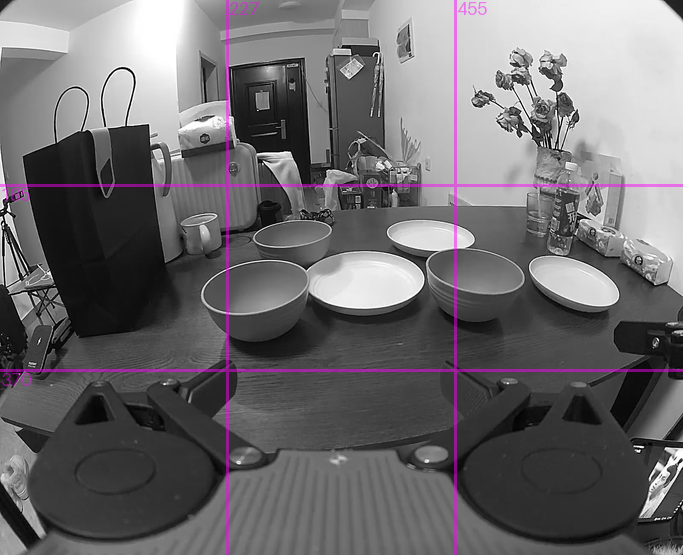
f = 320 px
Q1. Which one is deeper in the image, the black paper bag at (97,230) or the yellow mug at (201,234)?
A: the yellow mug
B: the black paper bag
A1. A

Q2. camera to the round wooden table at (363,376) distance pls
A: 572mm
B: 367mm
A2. B

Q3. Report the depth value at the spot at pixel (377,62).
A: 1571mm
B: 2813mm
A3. B

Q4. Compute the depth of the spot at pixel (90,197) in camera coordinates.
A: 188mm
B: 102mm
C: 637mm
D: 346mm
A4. D

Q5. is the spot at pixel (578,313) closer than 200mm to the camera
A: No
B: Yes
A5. A

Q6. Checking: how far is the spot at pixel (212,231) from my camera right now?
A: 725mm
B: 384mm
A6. A

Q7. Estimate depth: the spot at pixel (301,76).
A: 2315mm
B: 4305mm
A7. B

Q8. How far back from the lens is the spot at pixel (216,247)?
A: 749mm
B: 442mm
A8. A

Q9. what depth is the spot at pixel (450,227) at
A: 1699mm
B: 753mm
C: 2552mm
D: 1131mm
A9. B

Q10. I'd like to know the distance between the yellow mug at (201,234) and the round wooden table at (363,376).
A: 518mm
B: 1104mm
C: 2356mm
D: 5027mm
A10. A

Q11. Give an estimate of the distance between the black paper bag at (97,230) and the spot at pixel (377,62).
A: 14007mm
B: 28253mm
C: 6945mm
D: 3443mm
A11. D

